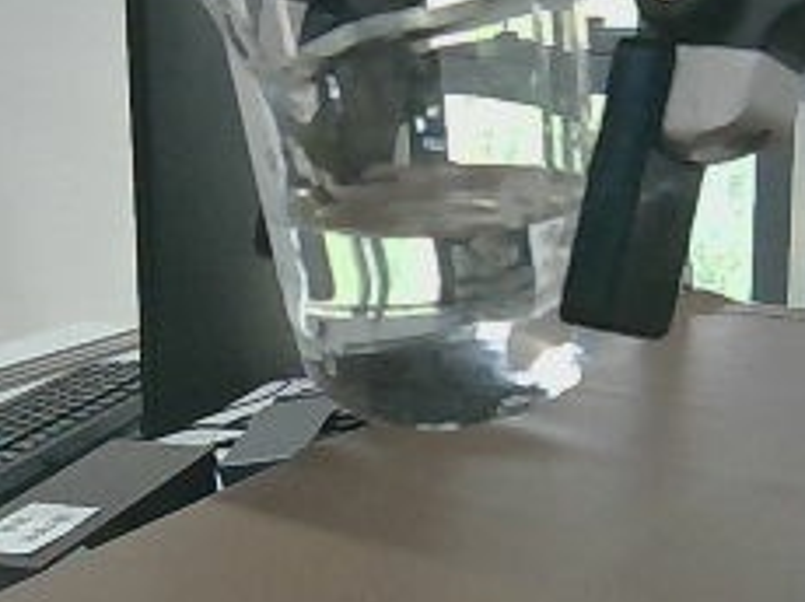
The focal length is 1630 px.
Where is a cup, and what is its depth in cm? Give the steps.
Location: (400, 22)
Endpoints: (248, 153), (591, 142)
Span in the image = √((591 − 248)² + (153 − 142)²) = 343 px
Real span ≈ 5.2 cm
Distance from the camera = focal length × real span / span in the image = 1630 × 5.2 / 343 = 24.7 cm
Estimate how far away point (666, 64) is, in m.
0.22
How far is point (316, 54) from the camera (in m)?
0.23
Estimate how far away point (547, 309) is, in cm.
23.9
